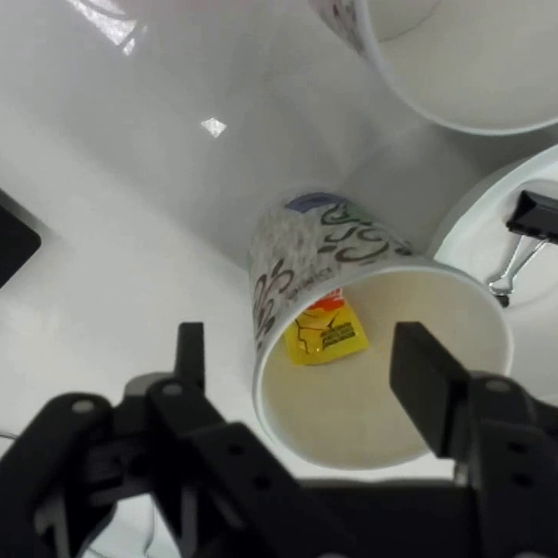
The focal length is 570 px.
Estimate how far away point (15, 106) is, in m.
0.248
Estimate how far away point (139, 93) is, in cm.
24.9
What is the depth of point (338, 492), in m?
0.093
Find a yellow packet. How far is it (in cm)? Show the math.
Position in the image: (329, 329)
Endpoints: (287, 355), (357, 316)
Apparent size = sqrt((357 - 287)^2 + (355 - 316)^2) = 80 px
Actual size ≈ 3.3 cm
Depth = focal length * actual size / apparent size = 570 * 3.3 / 80 = 23.5 cm
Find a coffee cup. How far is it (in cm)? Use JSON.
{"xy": [370, 297], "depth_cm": 24.2}
